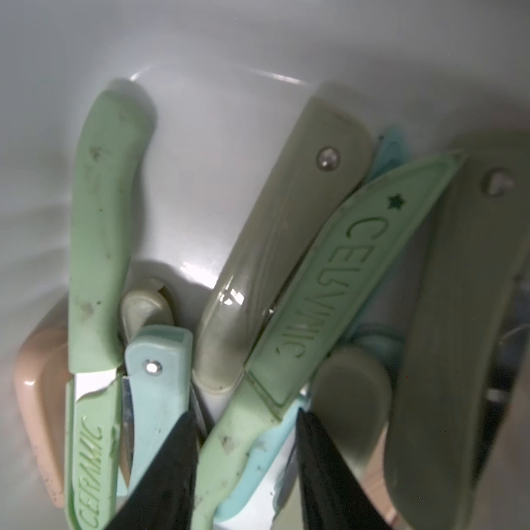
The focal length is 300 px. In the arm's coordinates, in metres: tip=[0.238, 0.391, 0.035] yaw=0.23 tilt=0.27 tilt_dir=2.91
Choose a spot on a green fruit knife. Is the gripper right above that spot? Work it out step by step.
Green fruit knife: pixel (321, 284)
Where the gripper would land: (255, 425)
Error right in the image ≈ 0.017 m
Error up in the image ≈ 0.048 m
Image right, in the arm's axes = (cos(yaw), sin(yaw)) = (cos(0.23), sin(0.23)) = (0.974, 0.228)
Image up, in the arm's axes = (-sin(yaw), cos(yaw)) = (-0.228, 0.974)
Move = error right · image right + error up · image up = 0.017 · (0.974, 0.228) + 0.048 · (-0.228, 0.974) = (0.006, 0.051) m
New position = tip + move = (0.238, 0.391) + (0.006, 0.051) = (0.244, 0.442) m
Length of the move = √(0.006² + 0.051²) = 0.051 m
Lined up (within 0.02 m)? 0.051 ≥ 0.02, so no
